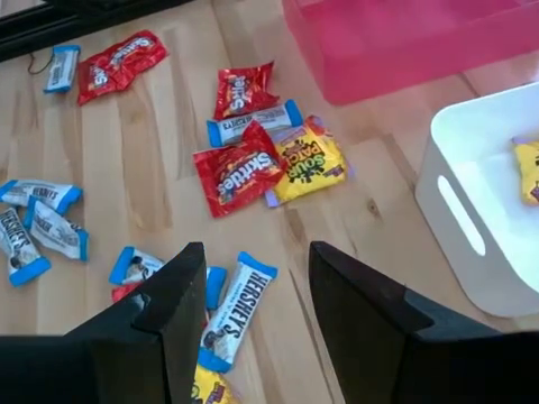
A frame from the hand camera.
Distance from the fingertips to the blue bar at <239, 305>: 17 centimeters.
